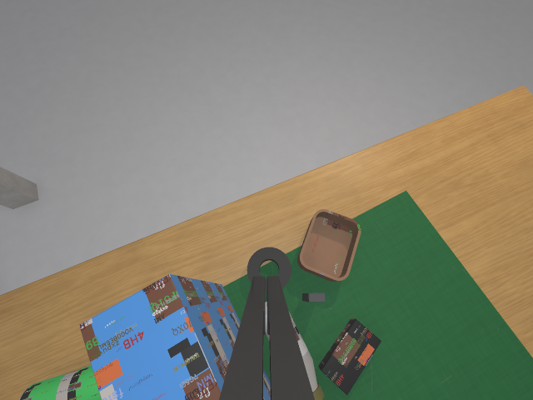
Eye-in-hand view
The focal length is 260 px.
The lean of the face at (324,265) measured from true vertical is 90°.
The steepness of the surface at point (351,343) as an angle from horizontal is 0°.
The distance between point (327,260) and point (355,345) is 5 inches.
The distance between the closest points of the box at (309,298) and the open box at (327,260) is 1 inch.
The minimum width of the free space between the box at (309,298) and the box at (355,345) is 2 inches.
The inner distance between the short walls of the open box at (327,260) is 4 inches.
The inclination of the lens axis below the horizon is 70°.
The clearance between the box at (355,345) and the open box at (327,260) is 2 inches.
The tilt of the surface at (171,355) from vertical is 90°.
